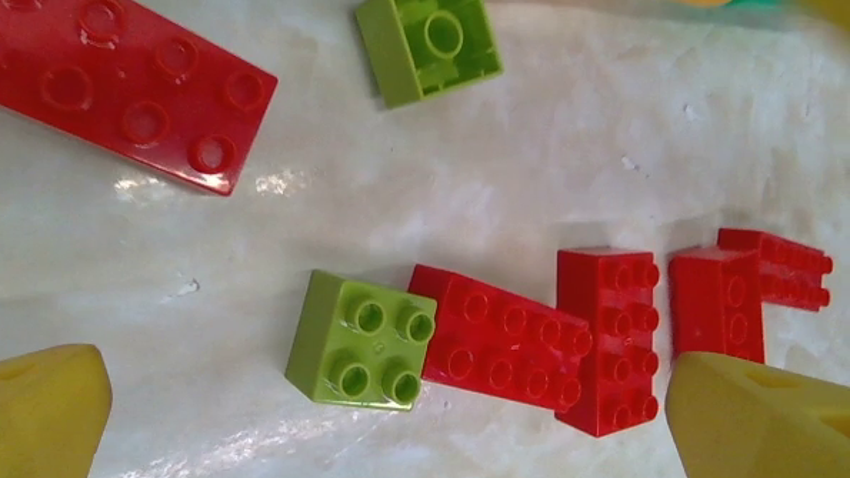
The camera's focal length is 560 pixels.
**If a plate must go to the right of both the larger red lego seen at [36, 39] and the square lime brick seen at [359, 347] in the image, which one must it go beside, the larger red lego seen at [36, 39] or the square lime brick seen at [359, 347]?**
the square lime brick

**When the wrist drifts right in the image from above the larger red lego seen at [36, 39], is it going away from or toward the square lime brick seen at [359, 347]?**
toward

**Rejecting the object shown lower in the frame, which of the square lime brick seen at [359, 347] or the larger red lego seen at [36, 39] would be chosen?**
the larger red lego

